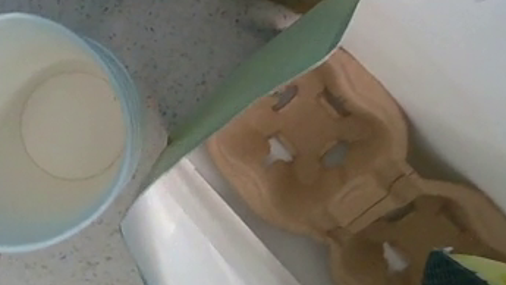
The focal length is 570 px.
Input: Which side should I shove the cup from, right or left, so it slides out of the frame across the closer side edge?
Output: right
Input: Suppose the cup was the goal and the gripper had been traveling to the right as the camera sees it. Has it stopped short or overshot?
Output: overshot
